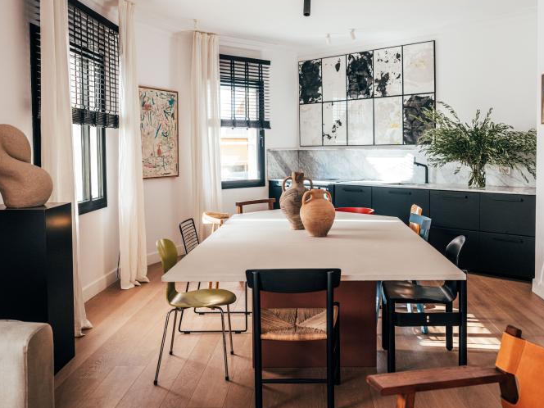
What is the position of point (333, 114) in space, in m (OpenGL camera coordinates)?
(0.91, 1.33, -7.52)

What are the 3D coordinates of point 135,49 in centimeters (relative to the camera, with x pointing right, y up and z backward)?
(-139, 159, -530)

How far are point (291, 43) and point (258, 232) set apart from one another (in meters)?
4.43

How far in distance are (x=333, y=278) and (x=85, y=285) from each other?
10.2ft

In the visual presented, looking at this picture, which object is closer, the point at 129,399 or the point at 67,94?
the point at 129,399

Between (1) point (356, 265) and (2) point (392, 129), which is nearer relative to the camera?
(1) point (356, 265)

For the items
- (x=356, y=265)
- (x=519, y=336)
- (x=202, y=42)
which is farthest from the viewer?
(x=202, y=42)

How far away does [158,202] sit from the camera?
6259 millimetres

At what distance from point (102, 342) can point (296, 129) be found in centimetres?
482

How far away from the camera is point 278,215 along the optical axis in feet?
15.2

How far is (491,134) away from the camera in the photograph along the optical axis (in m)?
5.44

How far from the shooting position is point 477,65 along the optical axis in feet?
19.6

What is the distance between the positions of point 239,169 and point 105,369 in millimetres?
4343

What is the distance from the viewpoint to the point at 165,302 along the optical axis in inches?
188

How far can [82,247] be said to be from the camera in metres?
4.77

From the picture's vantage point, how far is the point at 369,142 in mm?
7207

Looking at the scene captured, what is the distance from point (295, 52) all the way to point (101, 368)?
223 inches

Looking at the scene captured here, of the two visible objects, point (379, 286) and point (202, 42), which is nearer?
point (379, 286)

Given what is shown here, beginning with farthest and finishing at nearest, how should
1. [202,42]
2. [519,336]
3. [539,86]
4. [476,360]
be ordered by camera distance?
1. [202,42]
2. [539,86]
3. [476,360]
4. [519,336]

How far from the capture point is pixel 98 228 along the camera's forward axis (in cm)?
513

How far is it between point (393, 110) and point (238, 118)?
214cm

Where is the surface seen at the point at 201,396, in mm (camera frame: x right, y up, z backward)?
(-381, -1059, -2973)

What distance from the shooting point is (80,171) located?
16.4ft
